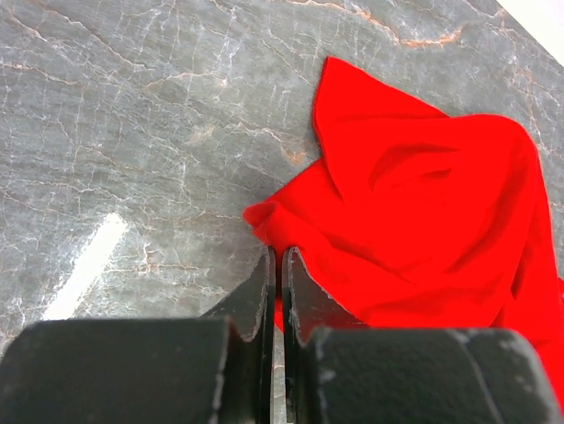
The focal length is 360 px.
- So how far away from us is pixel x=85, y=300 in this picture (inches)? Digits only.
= 9.9
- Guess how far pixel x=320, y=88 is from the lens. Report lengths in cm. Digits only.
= 30.4
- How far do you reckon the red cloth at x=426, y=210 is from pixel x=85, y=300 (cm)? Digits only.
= 27.8
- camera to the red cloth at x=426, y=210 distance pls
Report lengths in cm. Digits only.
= 31.3
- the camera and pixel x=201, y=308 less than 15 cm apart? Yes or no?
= No.
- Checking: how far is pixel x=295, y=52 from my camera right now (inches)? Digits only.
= 11.8
